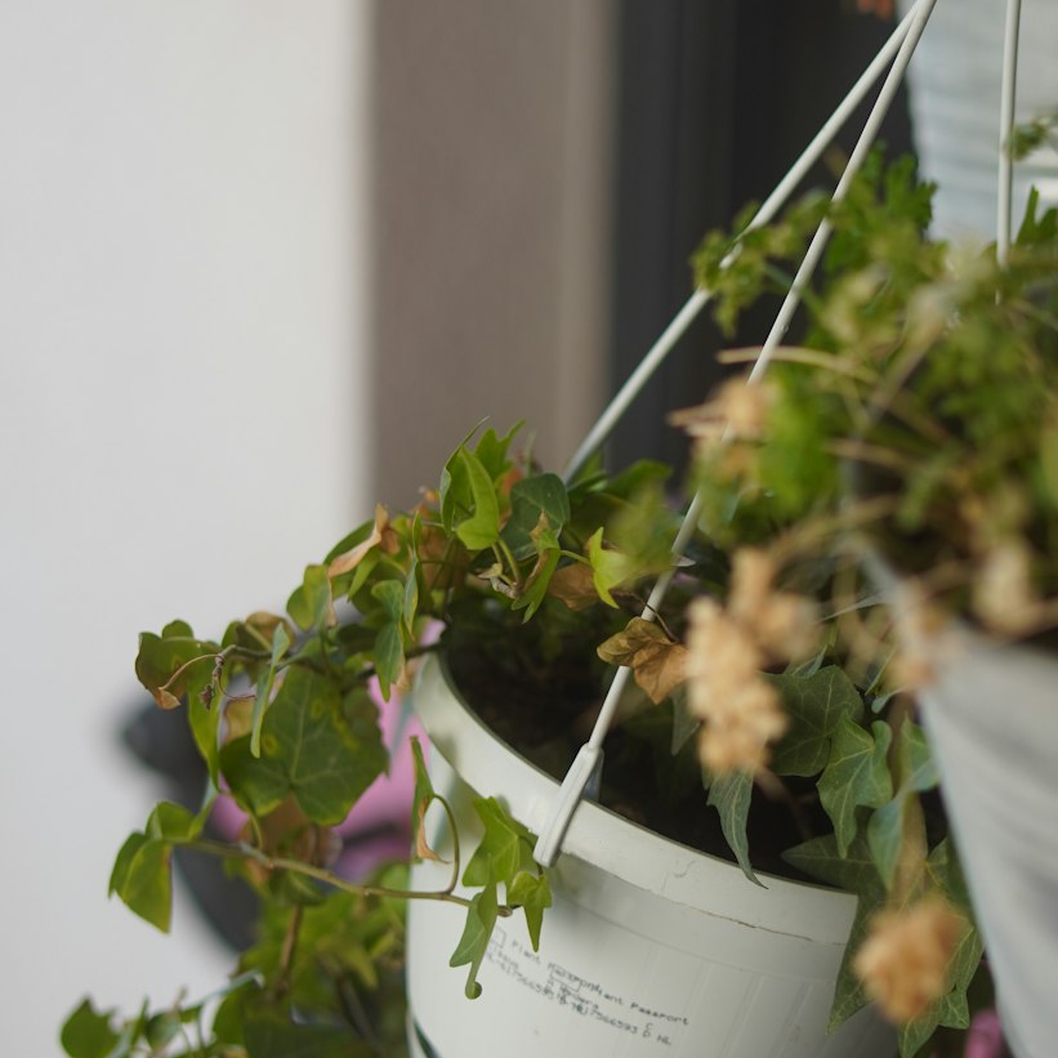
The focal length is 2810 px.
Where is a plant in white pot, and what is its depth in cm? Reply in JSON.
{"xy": [647, 884], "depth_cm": 78.3}
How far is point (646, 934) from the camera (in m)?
0.798
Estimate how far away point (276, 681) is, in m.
0.876
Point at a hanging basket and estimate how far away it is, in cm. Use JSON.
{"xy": [641, 916], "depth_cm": 79.6}
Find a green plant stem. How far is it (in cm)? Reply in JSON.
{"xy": [316, 874], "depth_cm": 87.2}
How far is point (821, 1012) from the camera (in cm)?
80.9
